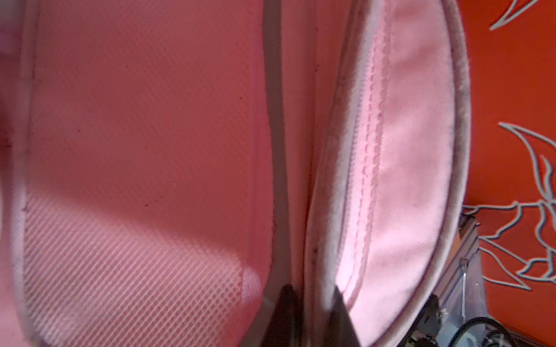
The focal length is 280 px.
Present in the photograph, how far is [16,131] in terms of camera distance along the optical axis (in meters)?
0.144

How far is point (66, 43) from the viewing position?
14.3 cm

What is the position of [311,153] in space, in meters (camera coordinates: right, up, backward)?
(0.011, 0.006, -0.087)

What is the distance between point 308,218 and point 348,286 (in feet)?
0.104

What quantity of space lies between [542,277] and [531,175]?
21.6cm

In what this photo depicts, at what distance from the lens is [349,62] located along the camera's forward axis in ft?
0.245

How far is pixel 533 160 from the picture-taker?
456 mm

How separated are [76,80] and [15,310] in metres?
0.099

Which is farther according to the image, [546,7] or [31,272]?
[546,7]

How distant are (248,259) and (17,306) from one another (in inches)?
3.89

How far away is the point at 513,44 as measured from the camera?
1.323 feet

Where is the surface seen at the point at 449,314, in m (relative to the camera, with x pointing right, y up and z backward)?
(0.336, -0.255, -0.540)

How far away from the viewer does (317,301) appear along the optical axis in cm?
8.1

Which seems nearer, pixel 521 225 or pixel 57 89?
pixel 57 89

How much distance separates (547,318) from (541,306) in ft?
0.085

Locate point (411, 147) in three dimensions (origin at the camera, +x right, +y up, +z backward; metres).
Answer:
(0.047, 0.009, -0.093)

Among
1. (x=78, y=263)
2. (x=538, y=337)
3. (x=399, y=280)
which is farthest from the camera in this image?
(x=538, y=337)

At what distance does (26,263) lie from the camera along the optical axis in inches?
5.47

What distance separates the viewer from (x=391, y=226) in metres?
0.098

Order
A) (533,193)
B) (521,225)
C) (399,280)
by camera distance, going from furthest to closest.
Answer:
(521,225)
(533,193)
(399,280)

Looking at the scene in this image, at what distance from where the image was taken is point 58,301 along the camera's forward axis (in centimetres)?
13.5

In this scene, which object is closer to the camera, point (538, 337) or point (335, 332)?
point (335, 332)

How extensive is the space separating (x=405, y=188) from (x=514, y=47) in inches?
19.99
